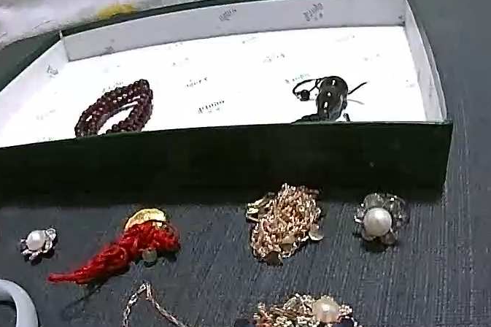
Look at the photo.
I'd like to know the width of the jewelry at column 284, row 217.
about 1.3 in

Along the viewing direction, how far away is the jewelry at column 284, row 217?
about 7.3 in

